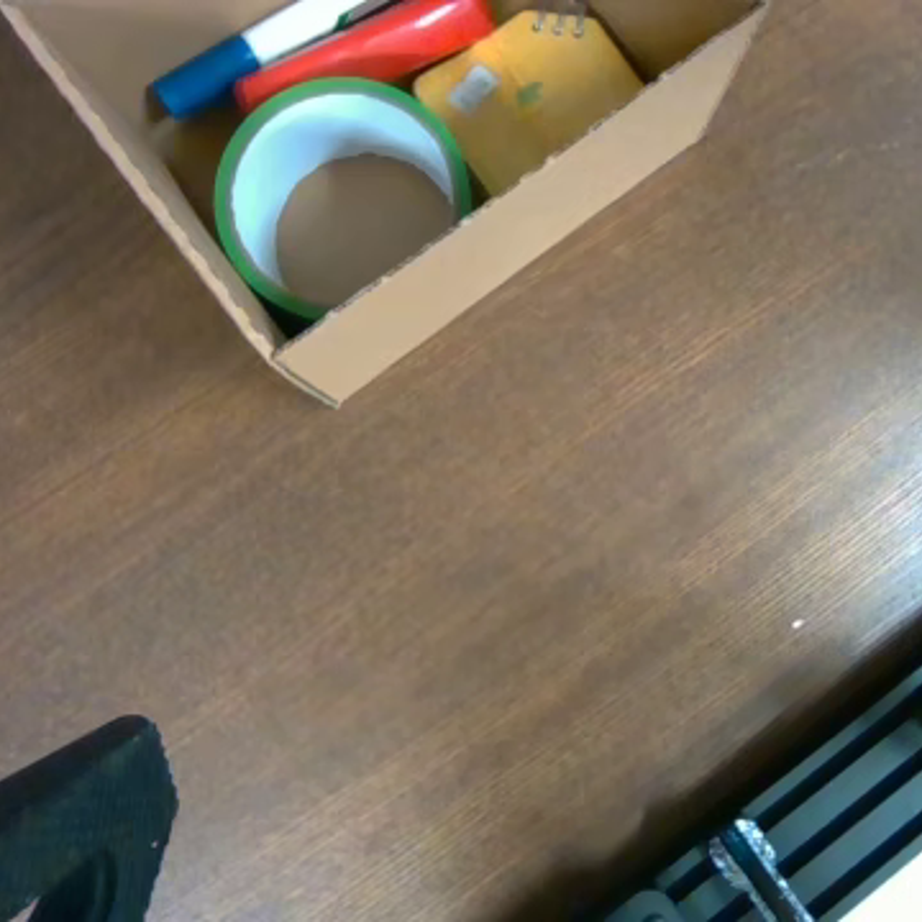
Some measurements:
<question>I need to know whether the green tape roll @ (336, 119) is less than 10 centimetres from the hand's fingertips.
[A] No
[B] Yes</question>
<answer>A</answer>
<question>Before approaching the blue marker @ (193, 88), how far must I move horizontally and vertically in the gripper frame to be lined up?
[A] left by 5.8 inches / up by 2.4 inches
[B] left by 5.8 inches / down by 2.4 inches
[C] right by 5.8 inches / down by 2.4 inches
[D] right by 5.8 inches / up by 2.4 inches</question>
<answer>A</answer>
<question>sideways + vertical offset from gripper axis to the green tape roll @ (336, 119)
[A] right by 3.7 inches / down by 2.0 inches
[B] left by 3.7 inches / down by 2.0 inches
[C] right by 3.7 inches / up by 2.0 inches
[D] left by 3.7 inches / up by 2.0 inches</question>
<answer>D</answer>
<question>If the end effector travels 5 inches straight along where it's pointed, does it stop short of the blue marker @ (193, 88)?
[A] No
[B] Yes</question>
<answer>B</answer>
